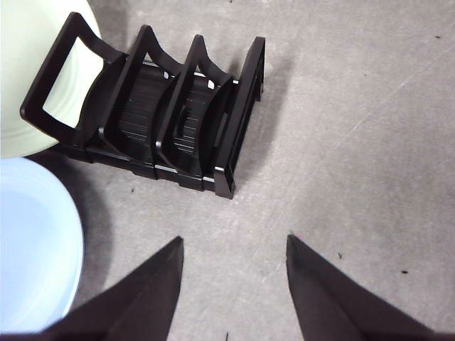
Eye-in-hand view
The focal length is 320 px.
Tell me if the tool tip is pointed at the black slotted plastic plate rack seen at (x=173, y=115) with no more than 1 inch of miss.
no
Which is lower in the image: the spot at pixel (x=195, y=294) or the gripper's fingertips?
The spot at pixel (x=195, y=294) is lower in the image.
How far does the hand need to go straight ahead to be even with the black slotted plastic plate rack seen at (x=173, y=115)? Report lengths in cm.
Close to 13.5 centimetres.
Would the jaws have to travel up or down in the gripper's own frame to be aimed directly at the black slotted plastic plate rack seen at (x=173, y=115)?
Go up.
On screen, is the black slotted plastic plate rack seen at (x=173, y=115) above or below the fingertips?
The black slotted plastic plate rack seen at (x=173, y=115) appears above the fingertips in the frame.
